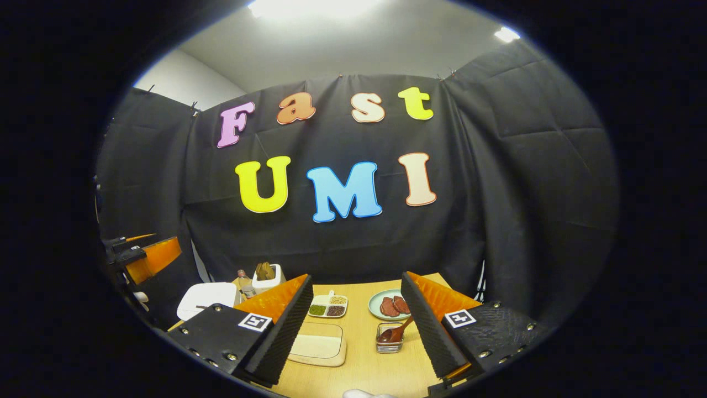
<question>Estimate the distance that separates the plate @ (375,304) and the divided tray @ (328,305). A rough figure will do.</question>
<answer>Somewhere around 19 cm.</answer>
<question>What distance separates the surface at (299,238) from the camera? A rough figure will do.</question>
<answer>86 cm, roughly.</answer>
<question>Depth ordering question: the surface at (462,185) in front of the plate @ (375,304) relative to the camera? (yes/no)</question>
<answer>no</answer>
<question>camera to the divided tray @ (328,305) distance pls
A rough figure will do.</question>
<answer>The divided tray @ (328,305) sits about 60 cm away.</answer>
